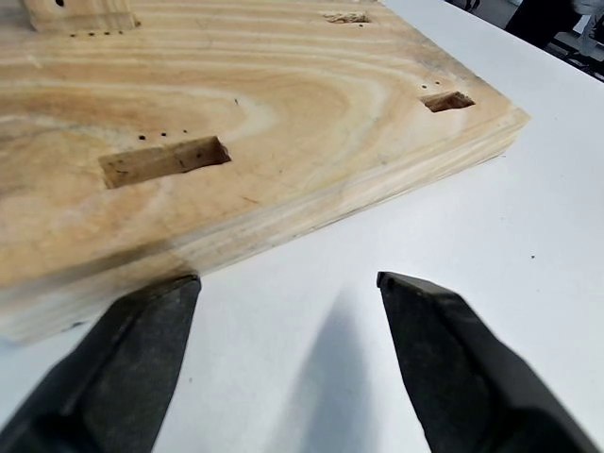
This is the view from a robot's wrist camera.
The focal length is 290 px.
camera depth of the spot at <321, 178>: 10.3 centimeters.
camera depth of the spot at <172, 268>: 9.0 centimeters.
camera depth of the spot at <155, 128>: 9.7 centimeters.
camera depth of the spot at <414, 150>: 12.6 centimeters.
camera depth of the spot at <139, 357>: 6.5 centimeters.
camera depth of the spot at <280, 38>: 15.0 centimeters.
